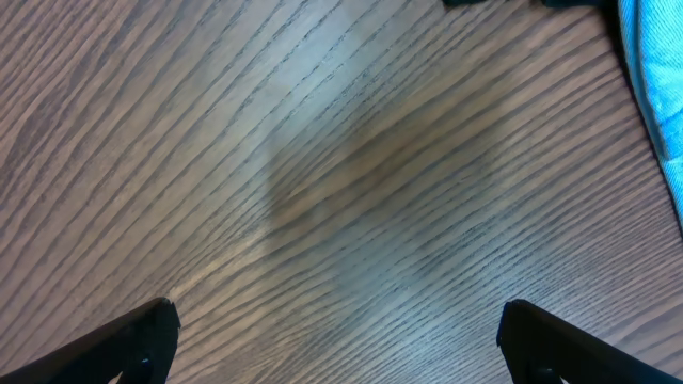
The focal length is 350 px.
What's the fingertip-to-target distance if the target is the blue cloth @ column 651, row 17?

About 16.1 cm

